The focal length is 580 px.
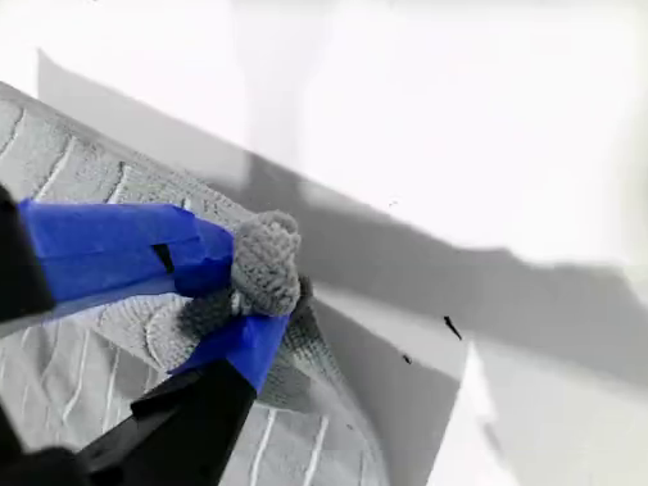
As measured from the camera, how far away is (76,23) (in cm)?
20.6

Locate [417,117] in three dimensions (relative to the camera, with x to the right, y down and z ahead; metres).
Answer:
(0.026, -0.035, 0.159)

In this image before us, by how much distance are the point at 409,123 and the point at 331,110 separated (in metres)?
0.024

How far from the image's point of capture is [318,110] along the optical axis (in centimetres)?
17.1

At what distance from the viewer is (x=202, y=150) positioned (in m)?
0.188

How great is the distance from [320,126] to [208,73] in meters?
0.043

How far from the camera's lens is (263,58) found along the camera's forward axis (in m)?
0.177

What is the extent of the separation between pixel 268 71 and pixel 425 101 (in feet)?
0.166

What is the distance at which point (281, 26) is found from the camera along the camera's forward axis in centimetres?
17.4

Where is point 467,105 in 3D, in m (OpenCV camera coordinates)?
(0.039, -0.037, 0.154)

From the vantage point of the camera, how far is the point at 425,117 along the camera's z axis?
0.158m

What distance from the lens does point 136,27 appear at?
0.195 meters

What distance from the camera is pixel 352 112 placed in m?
0.167

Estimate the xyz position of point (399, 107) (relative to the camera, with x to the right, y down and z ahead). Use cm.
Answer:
(2.1, -3.8, 16.1)

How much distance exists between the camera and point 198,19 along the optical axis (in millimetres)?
186

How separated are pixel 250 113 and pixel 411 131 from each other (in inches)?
2.05
